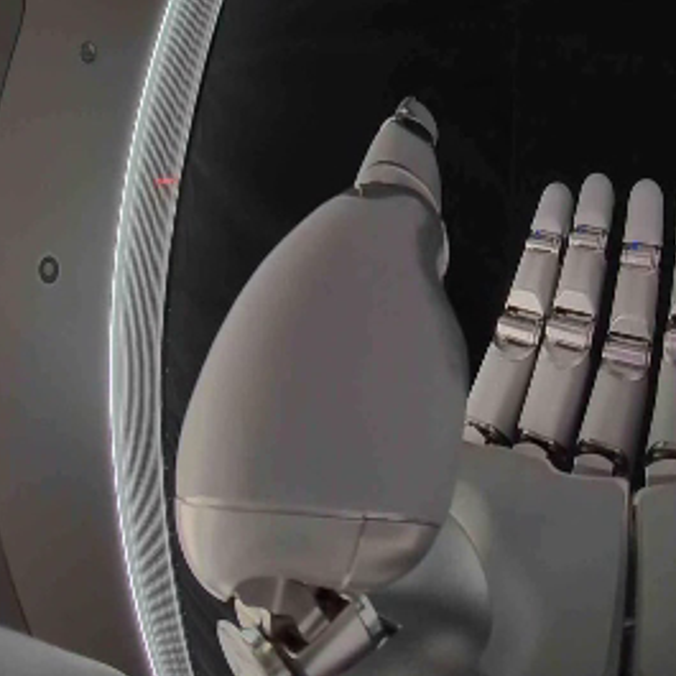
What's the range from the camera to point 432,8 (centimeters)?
approximately 48.9 cm

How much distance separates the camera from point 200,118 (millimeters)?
approximately 1006 mm

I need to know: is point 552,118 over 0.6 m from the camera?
no

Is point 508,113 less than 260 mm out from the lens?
no

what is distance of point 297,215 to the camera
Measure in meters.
approximately 0.715 m

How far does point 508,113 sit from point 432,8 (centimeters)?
approximately 24.2 cm

